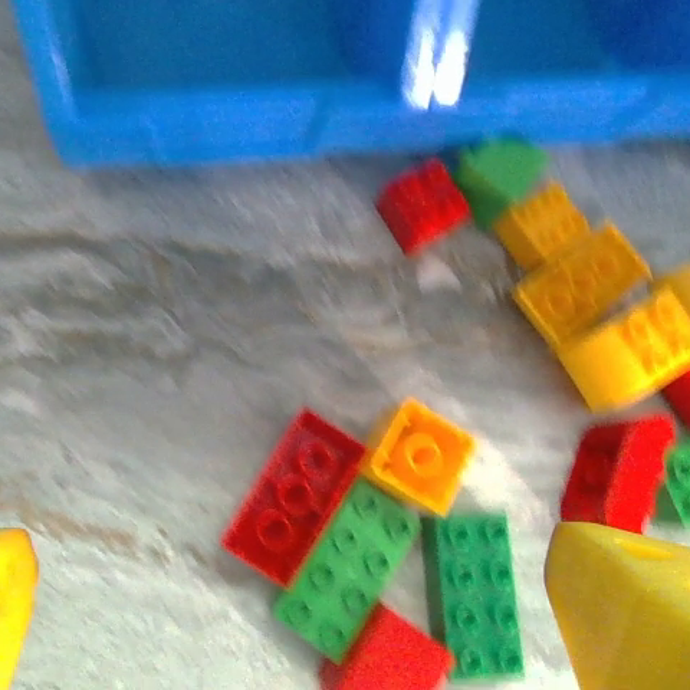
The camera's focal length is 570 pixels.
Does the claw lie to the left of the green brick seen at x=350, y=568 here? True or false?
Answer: True
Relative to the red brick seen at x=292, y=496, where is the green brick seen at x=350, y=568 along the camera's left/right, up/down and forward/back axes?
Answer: Right: 23 mm, down: 27 mm and back: 5 mm
